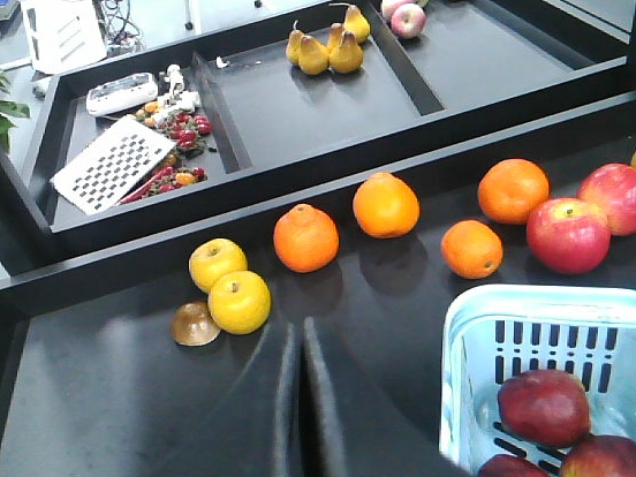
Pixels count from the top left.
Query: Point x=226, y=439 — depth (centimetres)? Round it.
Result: It's about 7 cm away.
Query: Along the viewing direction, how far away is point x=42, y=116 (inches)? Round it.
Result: Roughly 49 in from the viewpoint.
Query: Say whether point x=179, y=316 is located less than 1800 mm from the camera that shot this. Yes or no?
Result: Yes.
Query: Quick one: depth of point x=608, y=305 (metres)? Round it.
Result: 0.53 m.
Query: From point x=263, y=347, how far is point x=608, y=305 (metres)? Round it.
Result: My estimate is 0.51 m.
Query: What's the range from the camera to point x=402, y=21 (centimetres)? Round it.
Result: Approximately 132 cm.
